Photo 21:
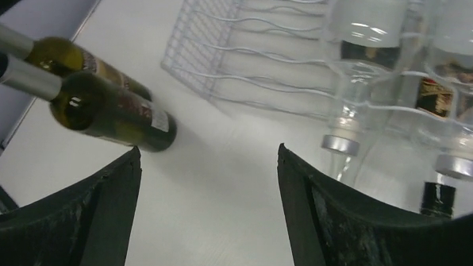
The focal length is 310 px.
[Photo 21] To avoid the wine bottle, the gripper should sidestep right.
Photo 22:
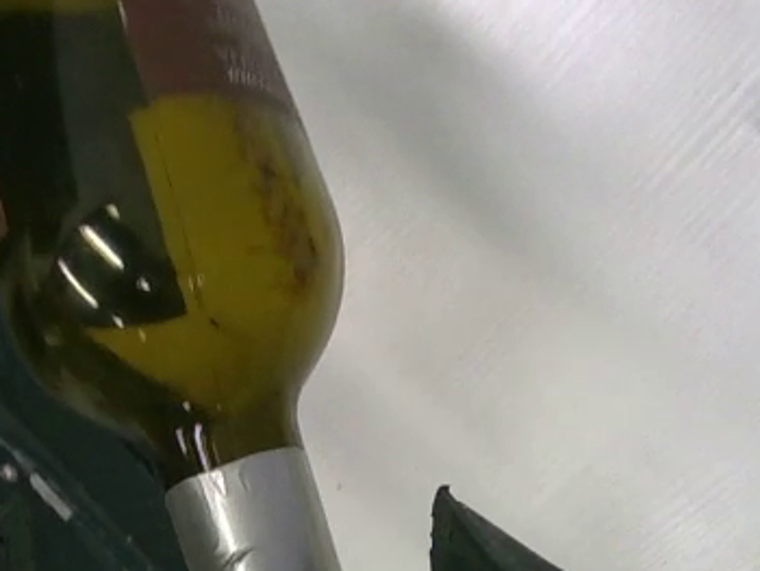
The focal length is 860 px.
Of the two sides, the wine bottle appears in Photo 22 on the left.
